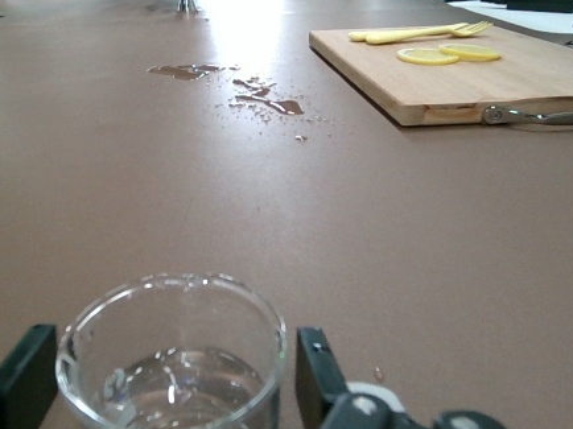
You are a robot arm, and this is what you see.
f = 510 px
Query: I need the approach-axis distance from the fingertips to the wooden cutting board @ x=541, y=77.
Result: That'd be 27.5 centimetres.
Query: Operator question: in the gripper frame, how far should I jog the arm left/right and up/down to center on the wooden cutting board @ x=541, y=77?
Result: Move the gripper 29.1 centimetres to the right and 9.8 centimetres up.
